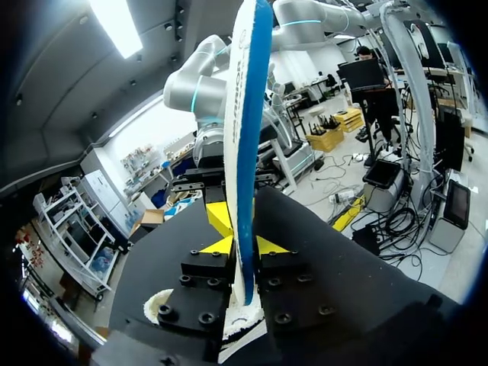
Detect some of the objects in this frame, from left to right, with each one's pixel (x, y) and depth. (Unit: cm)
white cabinet: [142, 203], 299.2 cm
cardboard box: [151, 219], 127.1 cm
white stool: [316, 111], 248.9 cm
yellow crate: [328, 141], 191.9 cm
yellow crate: [352, 120], 204.0 cm

